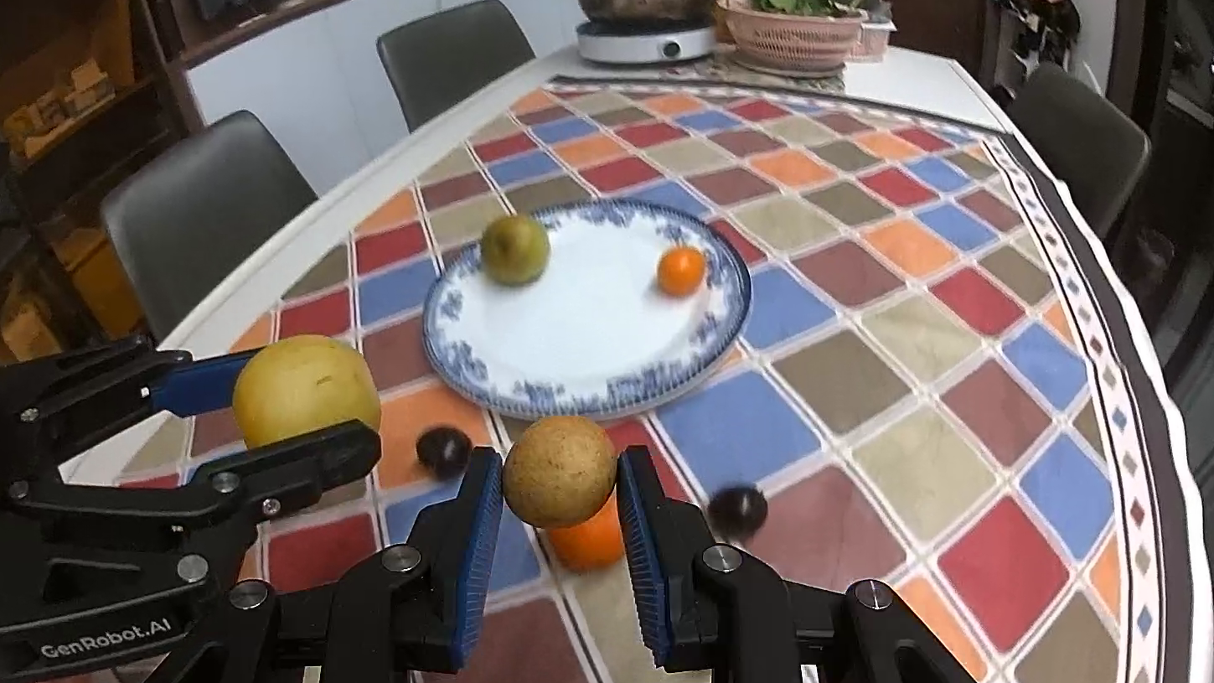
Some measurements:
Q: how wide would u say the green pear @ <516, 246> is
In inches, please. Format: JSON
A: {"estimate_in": 1.9}
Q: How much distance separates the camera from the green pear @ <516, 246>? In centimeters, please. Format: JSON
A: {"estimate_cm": 34.8}
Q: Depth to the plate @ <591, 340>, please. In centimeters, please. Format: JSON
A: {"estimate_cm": 31.7}
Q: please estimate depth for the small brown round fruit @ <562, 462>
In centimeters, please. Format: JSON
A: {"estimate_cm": 11.0}
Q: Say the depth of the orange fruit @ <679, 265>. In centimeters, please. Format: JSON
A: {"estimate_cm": 32.2}
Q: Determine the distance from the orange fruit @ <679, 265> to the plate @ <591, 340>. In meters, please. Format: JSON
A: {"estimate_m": 0.074}
